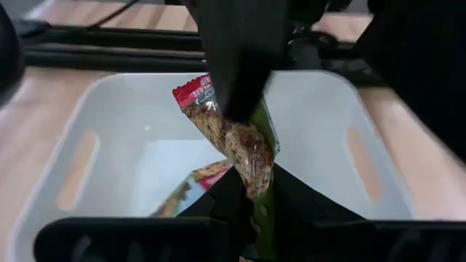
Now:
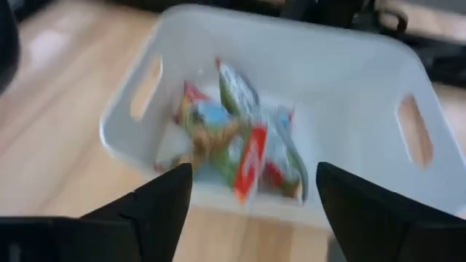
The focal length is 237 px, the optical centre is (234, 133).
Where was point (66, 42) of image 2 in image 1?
[2, 115]
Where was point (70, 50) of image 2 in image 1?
[7, 124]
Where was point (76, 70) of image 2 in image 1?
[15, 146]
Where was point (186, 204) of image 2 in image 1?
on the gripper
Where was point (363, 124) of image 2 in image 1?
[321, 150]
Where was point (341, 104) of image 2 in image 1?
[295, 133]
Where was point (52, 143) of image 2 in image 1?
out of view
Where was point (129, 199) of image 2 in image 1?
on the gripper
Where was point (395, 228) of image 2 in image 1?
on the gripper
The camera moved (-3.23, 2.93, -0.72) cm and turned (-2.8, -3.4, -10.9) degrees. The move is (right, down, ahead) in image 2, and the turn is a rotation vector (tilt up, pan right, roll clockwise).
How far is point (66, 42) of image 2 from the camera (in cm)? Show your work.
Same point in image 1: (2, 115)
Lens distortion: small
Corrected for the turn = (2, 115) rotated by (2.8, 3.4, 10.9) degrees = (34, 64)
Disparity in x = 34 − 66 = -32 px
Pixels from centre = 34 − 234 = -200 px
Depth = (focal length × move right − pixels from centre × move ahead) / disparity = (237 × (-3.23) − (-200) × (-0.72)) / (-32) = (-765.51 − 144) / (-32) = -909.51 / (-32) = 28.4 cm
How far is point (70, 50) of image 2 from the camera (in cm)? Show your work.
Same point in image 1: (7, 124)
Lens distortion: small
Corrected for the turn = (7, 124) rotated by (2.8, 3.4, 10.9) degrees = (37, 74)
Disparity in x = 37 − 70 = -33 px
Pixels from centre = 37 − 234 = -197 px
Depth = (focal length × move right − pixels from centre × move ahead) / disparity = (237 × (-3.23) − (-197) × (-0.72)) / (-33) = (-765.51 − 141.84) / (-33) = -907.35 / (-33) = 27.5 cm
